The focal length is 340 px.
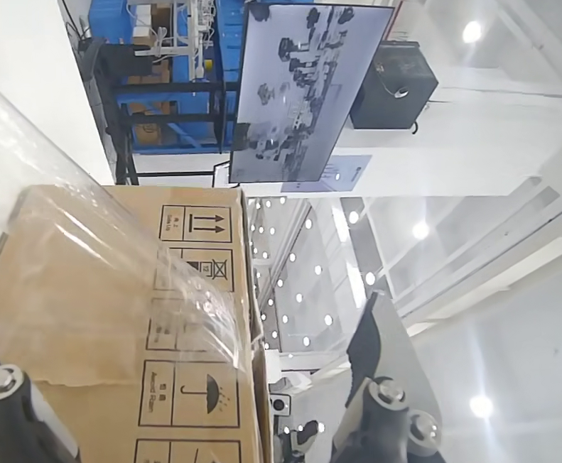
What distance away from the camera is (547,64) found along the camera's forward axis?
3.988 m

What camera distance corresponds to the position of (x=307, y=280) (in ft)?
20.792

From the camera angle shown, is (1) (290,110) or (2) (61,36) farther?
(1) (290,110)

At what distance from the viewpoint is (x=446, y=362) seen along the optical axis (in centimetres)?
537.7

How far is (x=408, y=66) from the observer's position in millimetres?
3787

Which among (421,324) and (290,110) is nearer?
(290,110)

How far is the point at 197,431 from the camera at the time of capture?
5.52 inches

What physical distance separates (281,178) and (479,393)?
160.39 inches

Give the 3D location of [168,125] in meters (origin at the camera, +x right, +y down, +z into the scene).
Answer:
(-0.986, -0.945, 3.010)

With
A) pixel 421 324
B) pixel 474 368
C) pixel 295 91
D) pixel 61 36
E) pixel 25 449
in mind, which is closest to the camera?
pixel 25 449

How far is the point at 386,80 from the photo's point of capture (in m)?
3.674

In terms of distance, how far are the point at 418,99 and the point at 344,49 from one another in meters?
1.854

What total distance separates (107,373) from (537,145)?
517.8cm

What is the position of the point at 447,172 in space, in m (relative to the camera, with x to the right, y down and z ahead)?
(1.859, -0.642, 4.390)

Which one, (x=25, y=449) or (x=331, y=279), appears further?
(x=331, y=279)

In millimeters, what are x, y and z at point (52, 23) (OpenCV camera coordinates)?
(-194, -184, 278)

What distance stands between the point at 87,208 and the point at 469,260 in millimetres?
5562

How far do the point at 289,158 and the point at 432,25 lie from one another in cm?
310.9

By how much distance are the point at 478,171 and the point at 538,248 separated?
3.822 ft

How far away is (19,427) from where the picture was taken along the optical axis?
2.26 inches

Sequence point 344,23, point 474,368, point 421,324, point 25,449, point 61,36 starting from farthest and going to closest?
point 421,324 → point 474,368 → point 344,23 → point 61,36 → point 25,449

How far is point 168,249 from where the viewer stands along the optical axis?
0.199 meters

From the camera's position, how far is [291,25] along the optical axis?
82.98 inches
